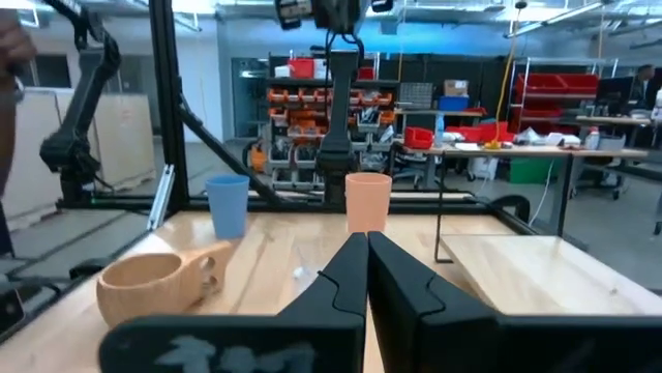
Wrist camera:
If you cropped rows off the bottom of the photo one at a time, which of the orange cup near (366, 185) or the tan mug near (152, 284) would disappear first? Answer: the tan mug
In image terms, which way, right or left, should the gripper shift to go from the orange cup near (366, 185) over to the tan mug near (152, 284)? Answer: left
Once the image is turned upside down by a half-turn rotation, is the orange cup near (366, 185) on the right or left of the tan mug near (152, 284)? Answer: left
In a re-render with exponential distance fog, which would show stronger contrast, the orange cup near (366, 185) or the tan mug near (152, 284)? Answer: the tan mug
